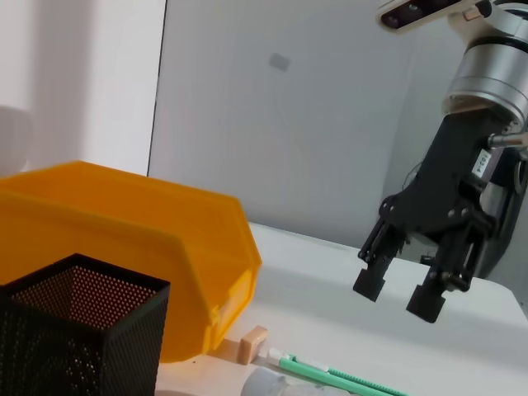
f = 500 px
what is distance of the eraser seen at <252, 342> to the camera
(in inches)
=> 16.9 inches.
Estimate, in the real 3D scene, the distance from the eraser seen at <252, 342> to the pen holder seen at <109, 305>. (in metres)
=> 0.144 metres.
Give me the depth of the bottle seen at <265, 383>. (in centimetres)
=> 34.2 centimetres.
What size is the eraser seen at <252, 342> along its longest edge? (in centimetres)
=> 3.7 centimetres.
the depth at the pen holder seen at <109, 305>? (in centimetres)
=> 33.1 centimetres.
